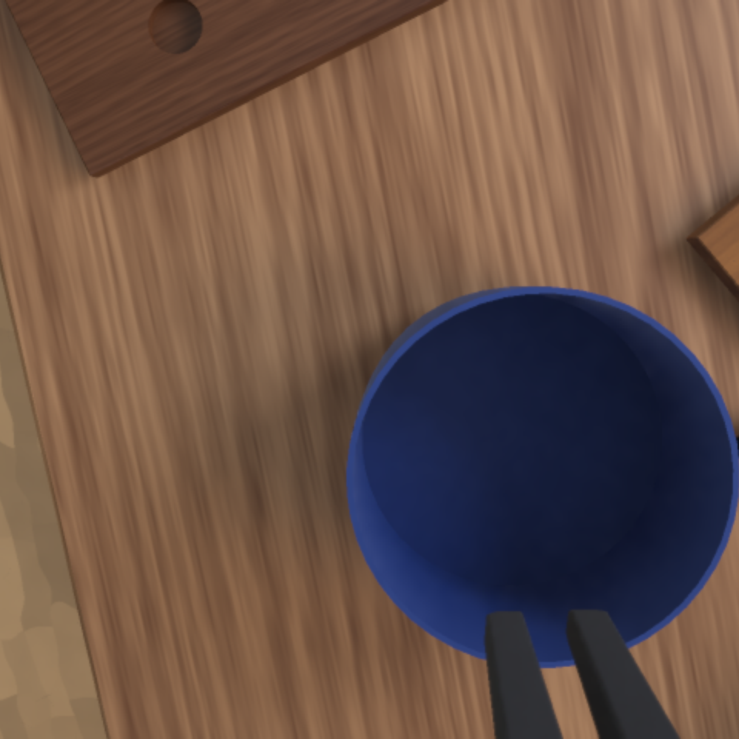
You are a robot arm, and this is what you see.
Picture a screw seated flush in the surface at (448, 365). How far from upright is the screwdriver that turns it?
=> about 0°
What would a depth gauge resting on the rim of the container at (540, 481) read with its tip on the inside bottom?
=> about 59 mm
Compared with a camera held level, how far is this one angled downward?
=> about 84°
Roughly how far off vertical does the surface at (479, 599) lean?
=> about 2°
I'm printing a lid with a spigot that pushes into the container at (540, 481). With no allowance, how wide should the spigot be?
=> about 94 mm
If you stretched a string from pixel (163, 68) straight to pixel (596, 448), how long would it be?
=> about 176 mm
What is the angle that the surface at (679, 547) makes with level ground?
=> about 89°
